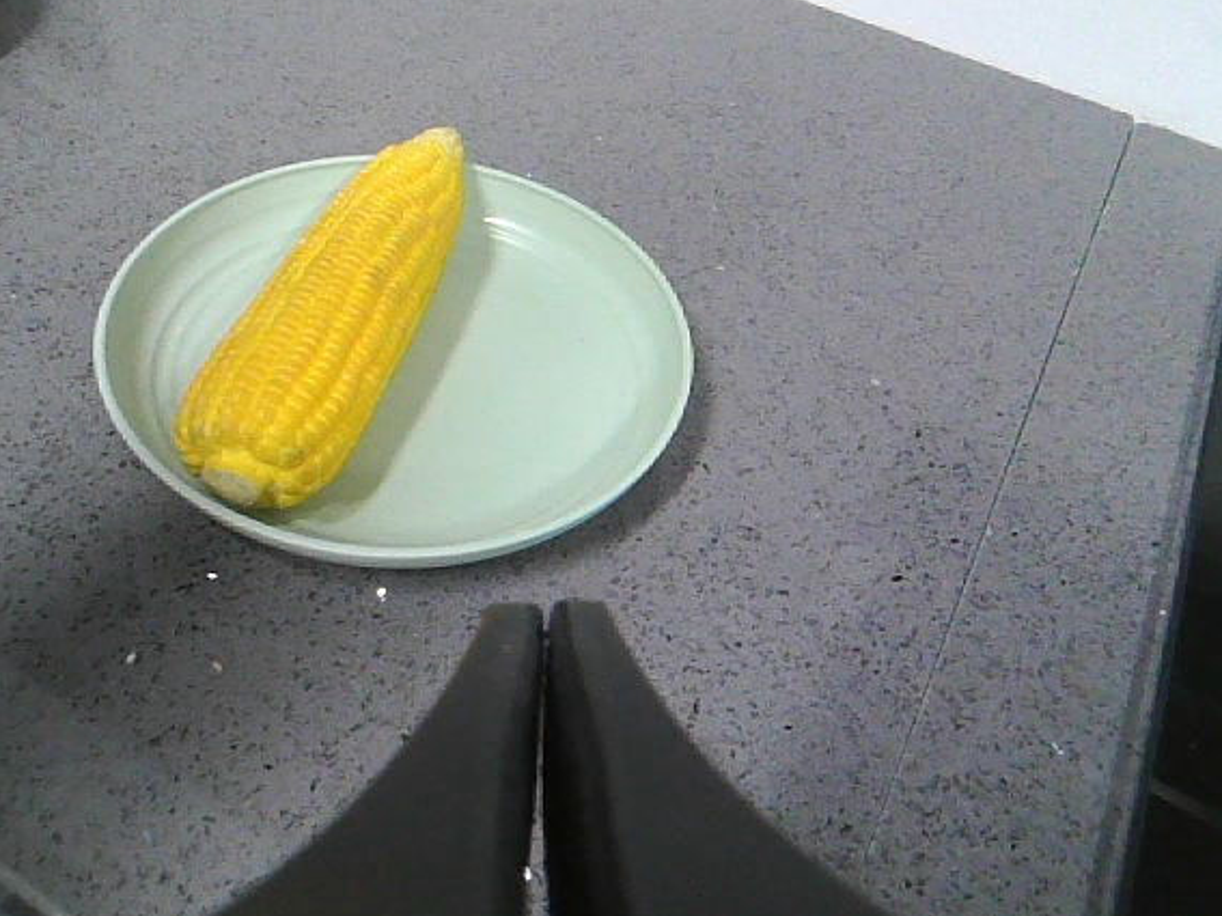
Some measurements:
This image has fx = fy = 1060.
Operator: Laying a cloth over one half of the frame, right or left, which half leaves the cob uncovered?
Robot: Right.
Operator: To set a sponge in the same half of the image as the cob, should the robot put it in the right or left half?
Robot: Left.
